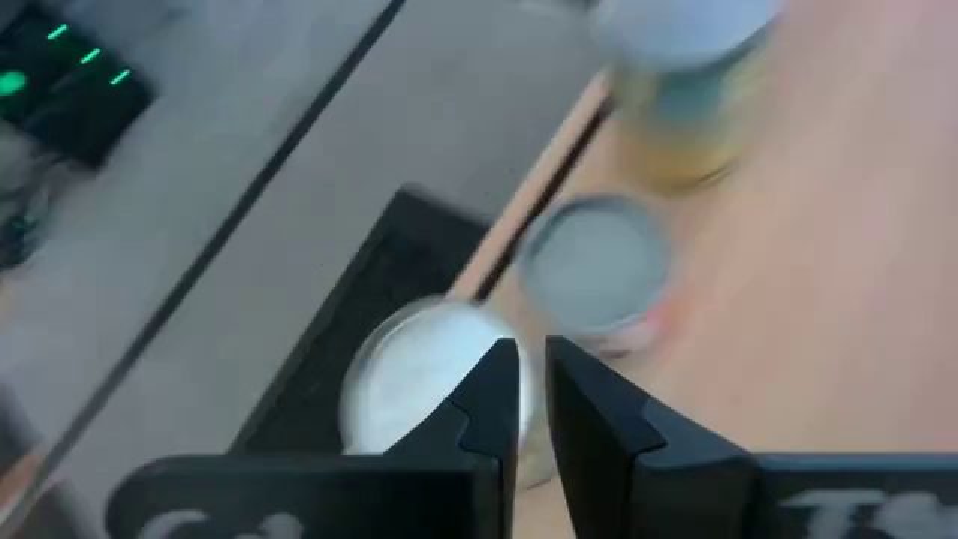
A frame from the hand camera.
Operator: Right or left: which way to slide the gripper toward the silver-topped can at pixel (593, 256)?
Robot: For the silver-topped can at pixel (593, 256), it's right.
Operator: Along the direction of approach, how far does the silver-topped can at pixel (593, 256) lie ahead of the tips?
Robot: About 0.095 m.
